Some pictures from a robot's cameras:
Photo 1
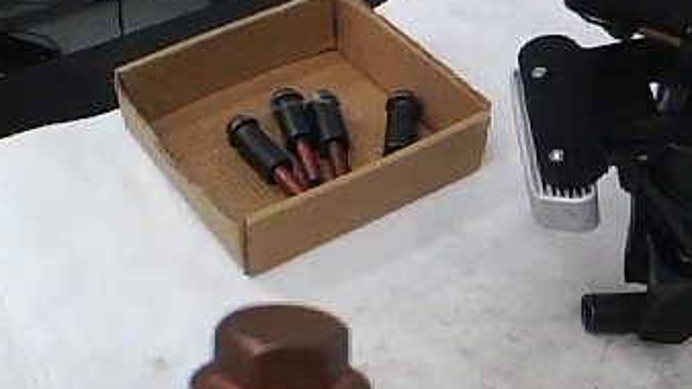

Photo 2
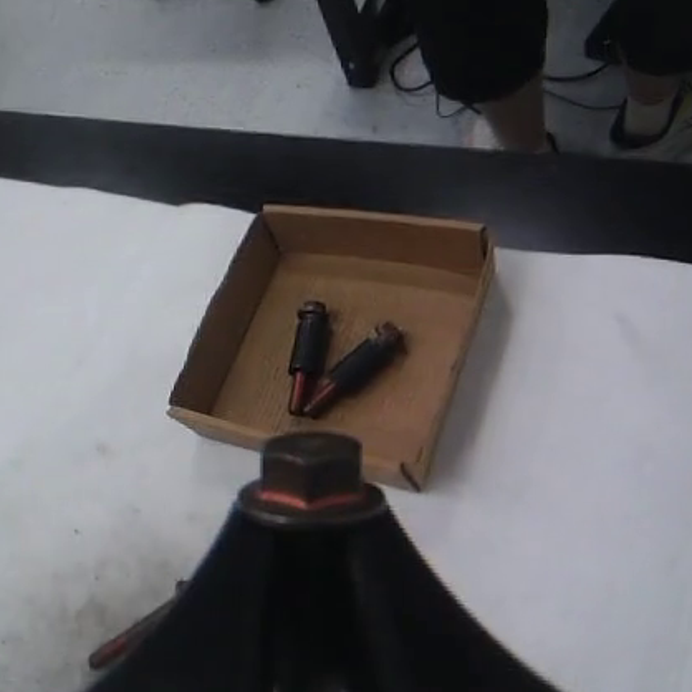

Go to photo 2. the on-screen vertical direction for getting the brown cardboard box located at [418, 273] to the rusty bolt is down
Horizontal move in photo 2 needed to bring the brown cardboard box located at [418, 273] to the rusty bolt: left.
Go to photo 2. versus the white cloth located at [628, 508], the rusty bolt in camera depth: closer
